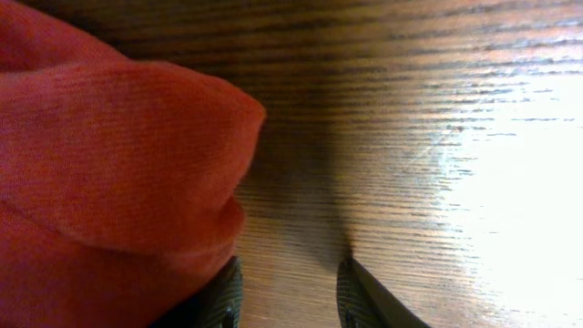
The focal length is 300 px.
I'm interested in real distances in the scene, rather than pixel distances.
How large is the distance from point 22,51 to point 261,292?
10.5 centimetres

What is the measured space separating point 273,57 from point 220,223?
4.1 cm

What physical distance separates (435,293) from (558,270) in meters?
0.03

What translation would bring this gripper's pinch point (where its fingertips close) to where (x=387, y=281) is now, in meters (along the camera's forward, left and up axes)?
(0.004, -0.033, -0.005)

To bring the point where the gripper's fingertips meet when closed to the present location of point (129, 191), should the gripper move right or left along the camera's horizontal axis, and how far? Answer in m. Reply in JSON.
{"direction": "left", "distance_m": 0.031}

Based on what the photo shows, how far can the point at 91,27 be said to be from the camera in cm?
7.0

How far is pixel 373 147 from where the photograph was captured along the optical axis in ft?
0.23

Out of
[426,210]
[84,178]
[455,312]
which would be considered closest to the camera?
[84,178]

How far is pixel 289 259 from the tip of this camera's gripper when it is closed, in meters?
0.008

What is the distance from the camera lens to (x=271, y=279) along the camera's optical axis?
112 mm

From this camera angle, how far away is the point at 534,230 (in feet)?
0.24

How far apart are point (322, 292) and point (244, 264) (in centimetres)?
3.1

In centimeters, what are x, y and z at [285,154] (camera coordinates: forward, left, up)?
(7.8, 0.1, 0.2)

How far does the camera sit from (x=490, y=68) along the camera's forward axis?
57 mm

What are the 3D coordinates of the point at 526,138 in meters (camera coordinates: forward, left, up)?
(0.062, -0.051, 0.005)

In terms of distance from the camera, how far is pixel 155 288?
0.208 ft

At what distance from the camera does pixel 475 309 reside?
0.315 feet

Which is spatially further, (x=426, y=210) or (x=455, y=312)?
(x=455, y=312)

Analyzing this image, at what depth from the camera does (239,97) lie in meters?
0.07

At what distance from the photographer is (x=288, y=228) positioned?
0.09 m

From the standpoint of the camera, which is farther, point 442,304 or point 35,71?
point 442,304

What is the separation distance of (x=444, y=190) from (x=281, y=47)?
53mm

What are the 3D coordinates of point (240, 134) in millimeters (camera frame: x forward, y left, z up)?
(64, 11, 6)

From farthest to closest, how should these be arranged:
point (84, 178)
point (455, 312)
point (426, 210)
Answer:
point (455, 312), point (426, 210), point (84, 178)

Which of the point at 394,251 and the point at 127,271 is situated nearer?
the point at 127,271

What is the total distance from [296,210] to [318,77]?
41 millimetres

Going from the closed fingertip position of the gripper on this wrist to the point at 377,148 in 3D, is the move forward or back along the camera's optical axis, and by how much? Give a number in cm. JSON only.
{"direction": "back", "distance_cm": 2.3}
